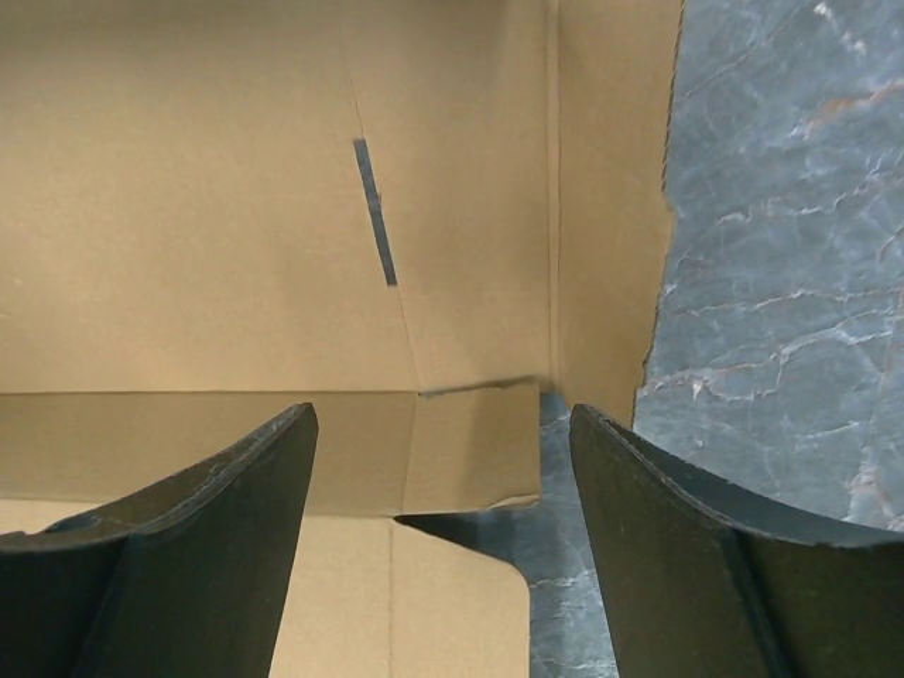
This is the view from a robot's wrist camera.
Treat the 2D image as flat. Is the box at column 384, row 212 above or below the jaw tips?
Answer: above
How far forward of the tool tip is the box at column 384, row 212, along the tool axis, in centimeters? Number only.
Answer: 8.6
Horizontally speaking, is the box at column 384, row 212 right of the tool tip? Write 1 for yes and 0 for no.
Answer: 0
